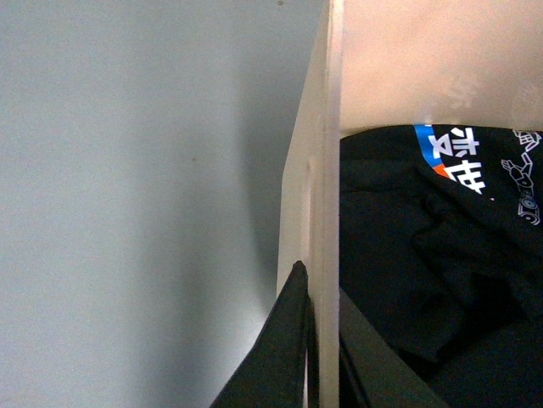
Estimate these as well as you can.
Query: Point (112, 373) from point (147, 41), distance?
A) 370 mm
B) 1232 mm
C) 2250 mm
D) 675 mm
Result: A
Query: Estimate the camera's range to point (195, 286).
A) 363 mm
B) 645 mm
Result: A
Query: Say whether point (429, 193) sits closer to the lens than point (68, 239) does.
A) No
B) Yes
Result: B
